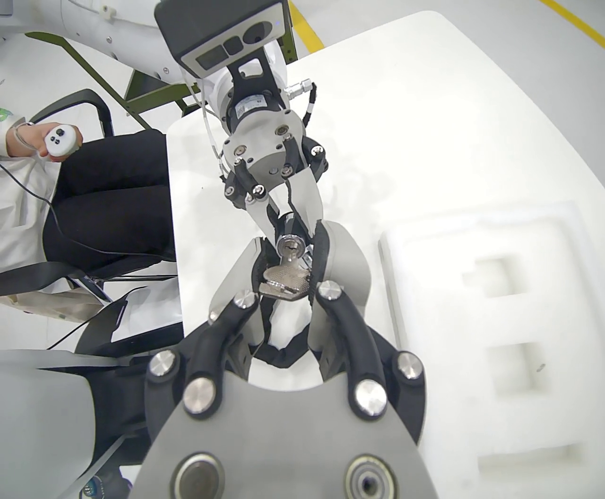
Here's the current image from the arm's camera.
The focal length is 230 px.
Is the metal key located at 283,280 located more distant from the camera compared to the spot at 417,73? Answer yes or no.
no
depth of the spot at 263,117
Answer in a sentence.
The range from the camera to the spot at 263,117 is 0.201 metres.
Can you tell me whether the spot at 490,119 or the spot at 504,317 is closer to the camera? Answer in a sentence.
Comparing how far the spot at 490,119 and the spot at 504,317 are from the camera, the nearer is the spot at 504,317.
